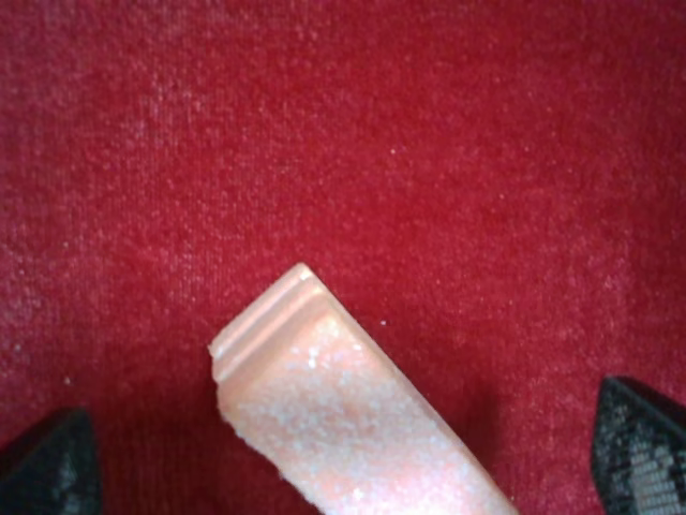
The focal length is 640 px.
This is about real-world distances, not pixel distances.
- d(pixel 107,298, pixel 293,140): 50 millimetres
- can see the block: yes
